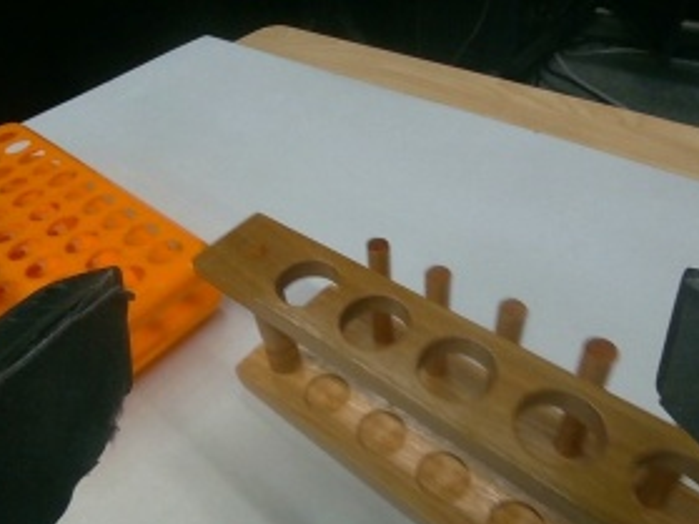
[request] Is the point at (670, 86) nearer than 400 centimetres to the camera or not?
Options: No | Yes
[reply] Yes
[request] What is the distance between the camera and the point at (482, 28)?
Options: 150.6 centimetres | 596.2 centimetres | 299.6 centimetres | 1186.4 centimetres
[reply] 150.6 centimetres
[request] Depth estimate for the wooden rack located at (459, 382), please.
Options: 16.0 centimetres | 29.2 centimetres
[reply] 16.0 centimetres
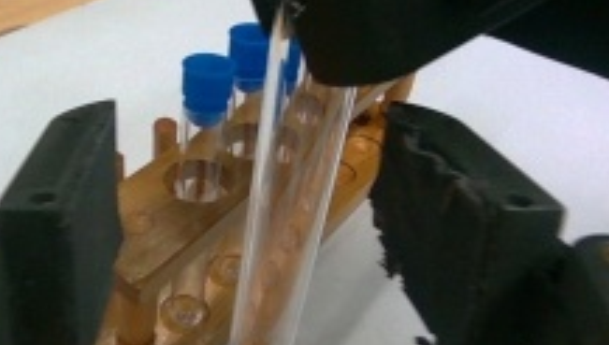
[request] Is the wooden rack located at (161, 256) nearer than 30 centimetres to the camera or not?
Options: Yes | No
[reply] Yes
[request] What is the distance between the camera and the point at (450, 110)?
Options: 21.4 centimetres | 82.5 centimetres | 162.1 centimetres | 42.0 centimetres
[reply] 42.0 centimetres
[request] Depth estimate for the point at (164, 127), please.
Options: 13.9 centimetres | 24.1 centimetres | 41.6 centimetres | 72.1 centimetres
[reply] 24.1 centimetres
